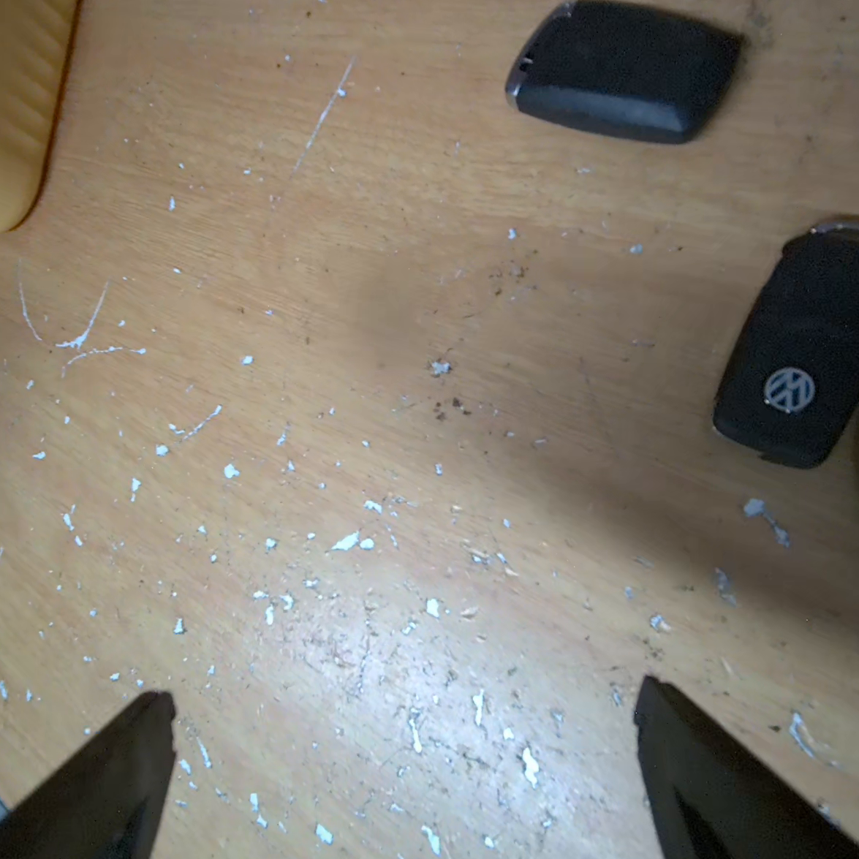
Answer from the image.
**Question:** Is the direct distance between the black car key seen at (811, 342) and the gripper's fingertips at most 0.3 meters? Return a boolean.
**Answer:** true

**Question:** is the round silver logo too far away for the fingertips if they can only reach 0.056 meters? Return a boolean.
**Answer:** true

